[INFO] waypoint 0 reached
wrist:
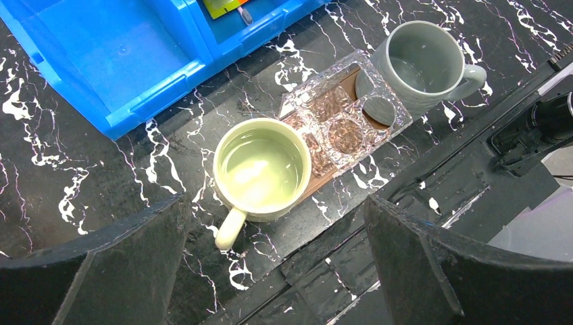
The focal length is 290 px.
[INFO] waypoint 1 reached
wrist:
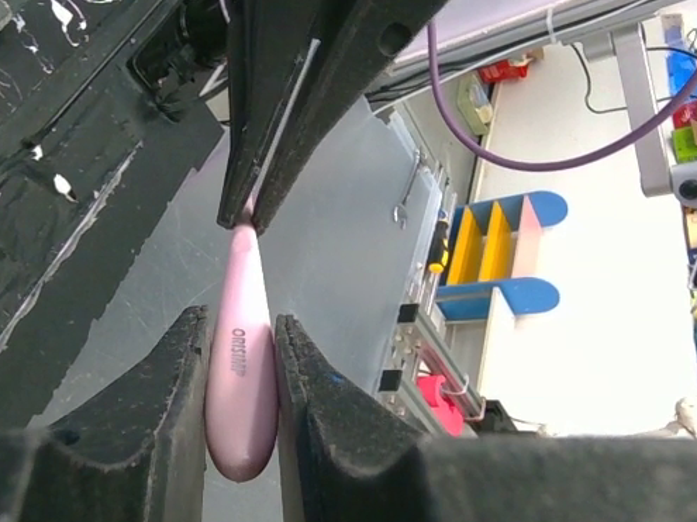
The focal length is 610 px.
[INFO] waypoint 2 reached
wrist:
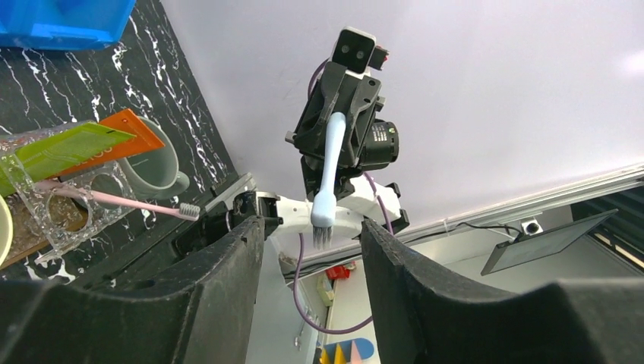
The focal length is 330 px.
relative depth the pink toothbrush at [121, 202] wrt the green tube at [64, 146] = 3.2 inches
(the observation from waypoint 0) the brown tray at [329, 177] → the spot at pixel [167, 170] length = 8.1 inches
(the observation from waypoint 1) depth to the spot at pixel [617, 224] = 113.0 inches
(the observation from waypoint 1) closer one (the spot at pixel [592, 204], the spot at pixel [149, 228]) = The spot at pixel [149, 228]
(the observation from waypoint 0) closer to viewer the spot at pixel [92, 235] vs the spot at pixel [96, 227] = The spot at pixel [92, 235]
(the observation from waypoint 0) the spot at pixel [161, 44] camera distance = 15.9 inches
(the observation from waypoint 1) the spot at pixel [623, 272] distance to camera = 106.8 inches
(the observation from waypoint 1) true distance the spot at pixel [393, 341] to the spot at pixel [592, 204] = 95.8 inches
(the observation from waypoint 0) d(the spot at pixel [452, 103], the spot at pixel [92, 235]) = 19.0 inches
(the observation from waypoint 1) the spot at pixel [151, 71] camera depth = 20.2 inches
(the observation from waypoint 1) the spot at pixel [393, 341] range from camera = 32.9 inches
